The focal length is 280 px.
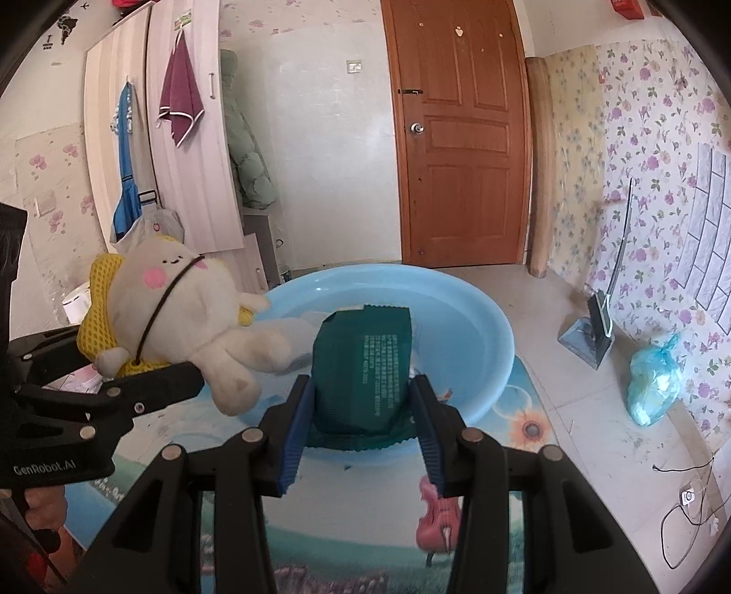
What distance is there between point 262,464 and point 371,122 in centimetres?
161.3

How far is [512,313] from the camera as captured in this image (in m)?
1.296

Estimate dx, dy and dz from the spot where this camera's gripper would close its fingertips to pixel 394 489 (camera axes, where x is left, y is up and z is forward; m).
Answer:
(-0.026, -0.110, 0.063)

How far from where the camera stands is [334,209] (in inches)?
60.97

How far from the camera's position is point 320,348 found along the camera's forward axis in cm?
13.5

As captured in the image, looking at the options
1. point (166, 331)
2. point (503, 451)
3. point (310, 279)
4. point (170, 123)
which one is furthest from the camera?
point (170, 123)

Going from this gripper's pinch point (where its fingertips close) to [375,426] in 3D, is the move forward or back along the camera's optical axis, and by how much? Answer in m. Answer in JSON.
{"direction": "back", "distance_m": 0.021}

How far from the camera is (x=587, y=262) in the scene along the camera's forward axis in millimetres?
1155

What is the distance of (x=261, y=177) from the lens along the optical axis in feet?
3.689

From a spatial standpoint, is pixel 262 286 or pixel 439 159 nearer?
pixel 262 286

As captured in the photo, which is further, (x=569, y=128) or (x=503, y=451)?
(x=569, y=128)

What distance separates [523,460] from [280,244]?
1652mm

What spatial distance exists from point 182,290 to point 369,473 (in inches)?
7.80

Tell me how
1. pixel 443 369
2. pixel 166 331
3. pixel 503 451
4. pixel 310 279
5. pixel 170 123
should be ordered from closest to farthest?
pixel 503 451 → pixel 166 331 → pixel 443 369 → pixel 310 279 → pixel 170 123

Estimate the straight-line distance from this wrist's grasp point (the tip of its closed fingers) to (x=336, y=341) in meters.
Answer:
0.025

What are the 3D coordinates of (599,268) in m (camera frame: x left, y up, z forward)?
(-1.242, 0.205, 1.060)

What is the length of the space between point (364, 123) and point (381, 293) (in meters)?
1.370

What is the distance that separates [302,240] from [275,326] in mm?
1572

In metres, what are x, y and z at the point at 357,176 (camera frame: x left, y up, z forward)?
(0.026, 0.741, 1.451)

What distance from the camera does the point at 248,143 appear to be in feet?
3.426

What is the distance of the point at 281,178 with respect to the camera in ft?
4.670

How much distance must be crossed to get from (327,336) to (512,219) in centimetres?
187.7

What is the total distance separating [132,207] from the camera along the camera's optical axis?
0.695 meters

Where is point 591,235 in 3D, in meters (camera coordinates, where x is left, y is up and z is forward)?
(-1.228, 0.390, 1.083)

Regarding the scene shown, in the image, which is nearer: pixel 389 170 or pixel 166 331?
pixel 166 331

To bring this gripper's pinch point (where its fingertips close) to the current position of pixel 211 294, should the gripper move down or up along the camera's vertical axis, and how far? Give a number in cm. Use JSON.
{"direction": "up", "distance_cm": 4.4}

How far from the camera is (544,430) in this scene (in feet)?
0.700
